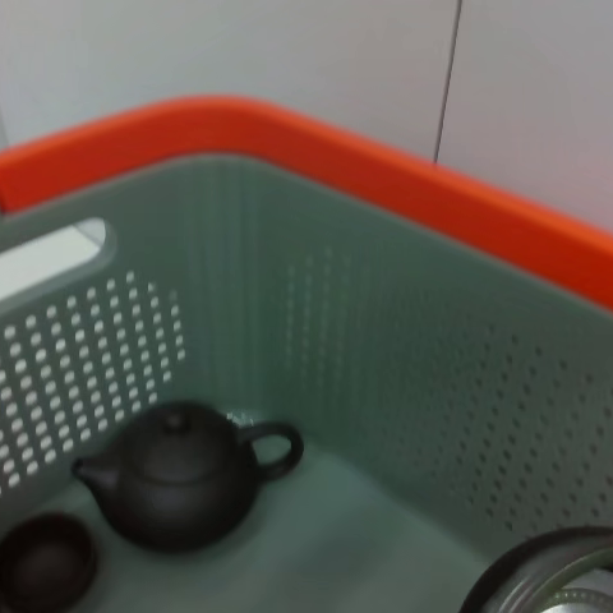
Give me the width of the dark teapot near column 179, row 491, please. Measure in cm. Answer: About 8.3 centimetres.
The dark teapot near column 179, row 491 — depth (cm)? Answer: About 36.5 centimetres.
